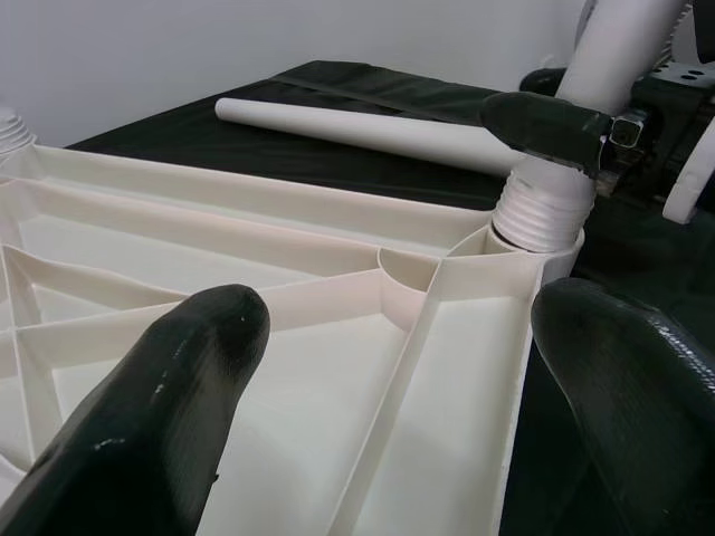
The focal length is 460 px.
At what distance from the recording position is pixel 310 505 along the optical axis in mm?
155

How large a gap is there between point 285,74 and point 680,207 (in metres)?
0.514

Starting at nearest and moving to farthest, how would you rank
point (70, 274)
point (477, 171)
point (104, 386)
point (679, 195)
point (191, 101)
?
point (104, 386), point (679, 195), point (70, 274), point (477, 171), point (191, 101)

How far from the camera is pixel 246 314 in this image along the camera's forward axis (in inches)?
3.44

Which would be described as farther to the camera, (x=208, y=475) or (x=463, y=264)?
(x=463, y=264)

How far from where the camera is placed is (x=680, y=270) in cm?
25.8

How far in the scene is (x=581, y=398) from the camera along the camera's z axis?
0.082 m

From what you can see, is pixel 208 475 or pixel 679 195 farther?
pixel 679 195

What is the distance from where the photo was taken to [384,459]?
0.166m

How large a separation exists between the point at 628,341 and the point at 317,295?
0.168 metres

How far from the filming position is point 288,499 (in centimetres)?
15.7

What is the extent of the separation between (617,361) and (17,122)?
1.475 feet

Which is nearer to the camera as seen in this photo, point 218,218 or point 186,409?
point 186,409

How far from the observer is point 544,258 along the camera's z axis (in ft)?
0.733

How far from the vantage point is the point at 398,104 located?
0.503m

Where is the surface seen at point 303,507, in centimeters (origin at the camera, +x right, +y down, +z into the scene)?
(-1.9, 8.3, 15.4)

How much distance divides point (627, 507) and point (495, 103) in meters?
0.182

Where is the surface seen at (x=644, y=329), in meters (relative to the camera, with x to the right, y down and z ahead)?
(0.045, 0.010, 0.071)

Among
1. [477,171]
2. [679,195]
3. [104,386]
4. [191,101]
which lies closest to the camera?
[104,386]

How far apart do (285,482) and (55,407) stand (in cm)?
10.5

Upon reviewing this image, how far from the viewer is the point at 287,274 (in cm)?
26.3

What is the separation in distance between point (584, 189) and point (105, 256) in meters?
0.281

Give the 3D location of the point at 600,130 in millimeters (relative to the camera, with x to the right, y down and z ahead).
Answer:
(96, -54, 181)
